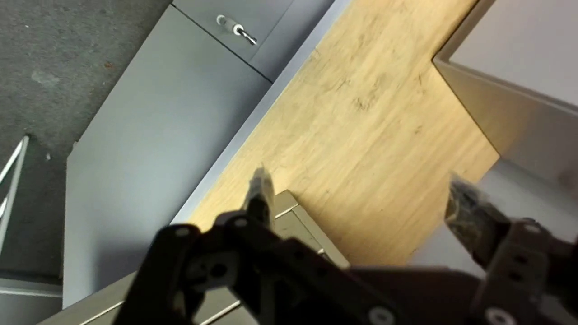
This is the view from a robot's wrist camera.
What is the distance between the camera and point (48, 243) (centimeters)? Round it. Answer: 125cm
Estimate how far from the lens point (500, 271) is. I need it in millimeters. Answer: 86mm
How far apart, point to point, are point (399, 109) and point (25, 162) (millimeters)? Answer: 1173mm
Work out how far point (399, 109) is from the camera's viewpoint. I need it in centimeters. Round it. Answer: 54cm
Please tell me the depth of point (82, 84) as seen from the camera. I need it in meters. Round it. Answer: 1.03m
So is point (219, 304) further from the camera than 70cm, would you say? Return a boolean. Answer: false
